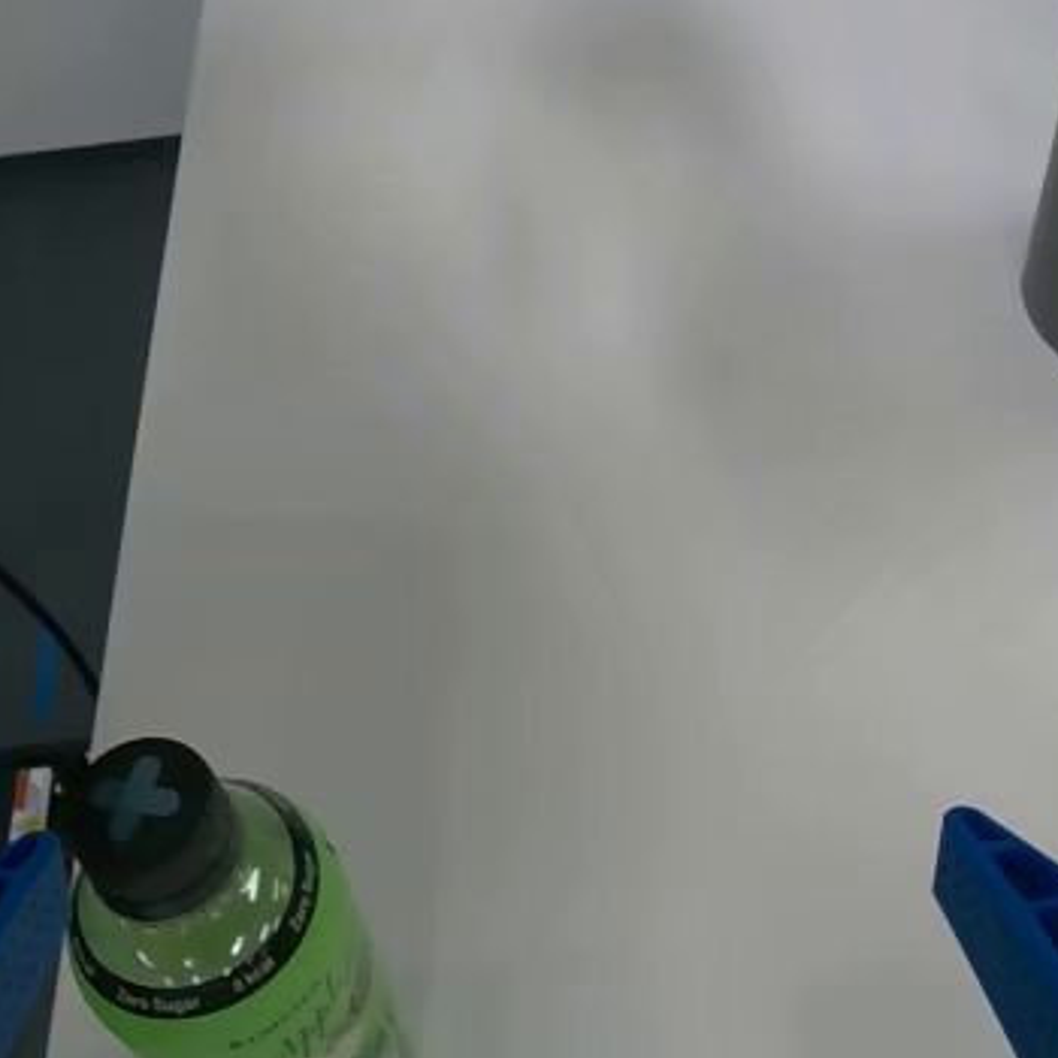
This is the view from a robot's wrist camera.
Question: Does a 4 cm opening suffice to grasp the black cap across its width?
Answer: Yes.

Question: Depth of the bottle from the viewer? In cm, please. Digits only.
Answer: 24.8

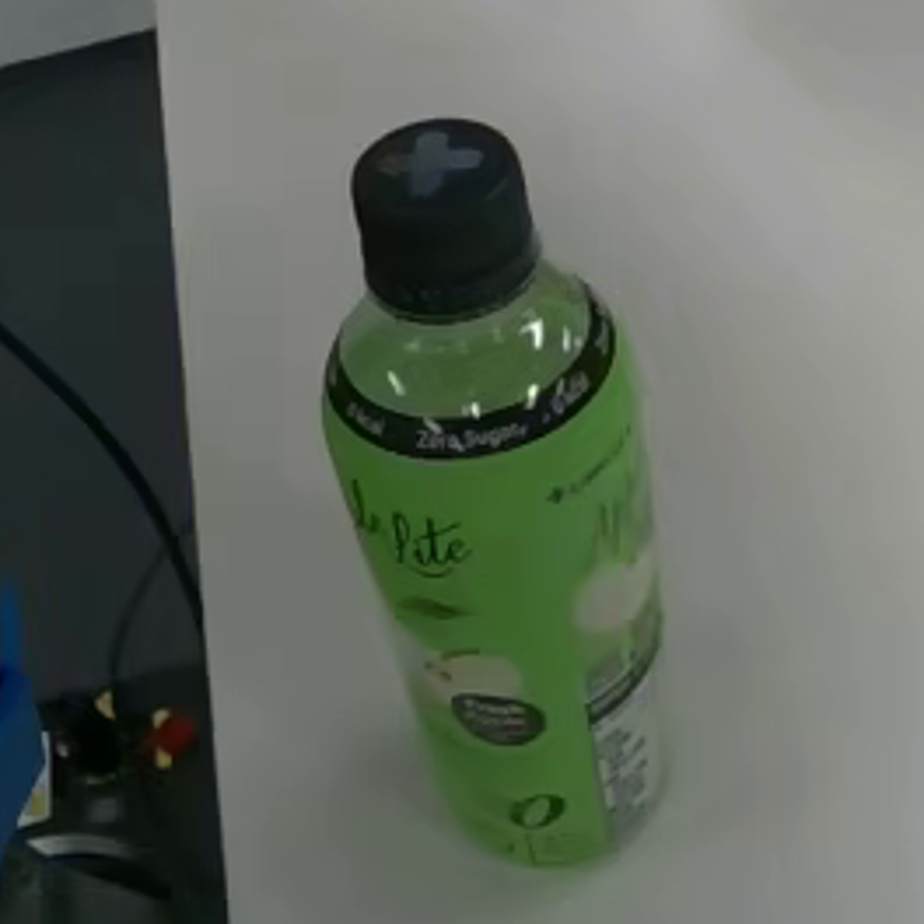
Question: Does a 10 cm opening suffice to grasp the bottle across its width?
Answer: Yes.

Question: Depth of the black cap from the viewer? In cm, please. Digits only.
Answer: 22.7

